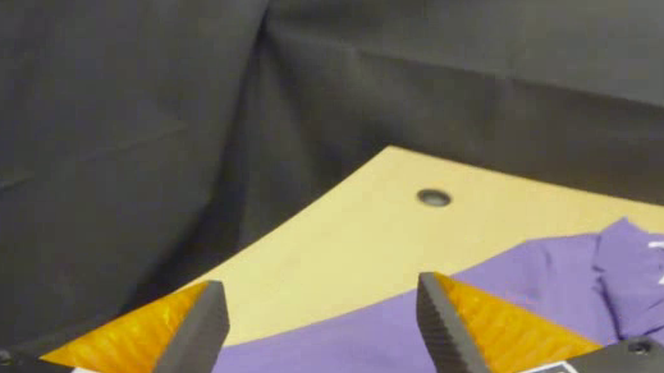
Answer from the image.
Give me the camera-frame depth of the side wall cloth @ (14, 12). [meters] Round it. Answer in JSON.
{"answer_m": 0.53}
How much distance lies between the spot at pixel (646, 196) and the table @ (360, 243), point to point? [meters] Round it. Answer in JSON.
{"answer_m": 0.57}
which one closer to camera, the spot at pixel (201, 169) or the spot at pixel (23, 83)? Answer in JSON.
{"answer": "spot at pixel (23, 83)"}
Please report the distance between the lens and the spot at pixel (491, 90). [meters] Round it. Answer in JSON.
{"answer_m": 0.74}
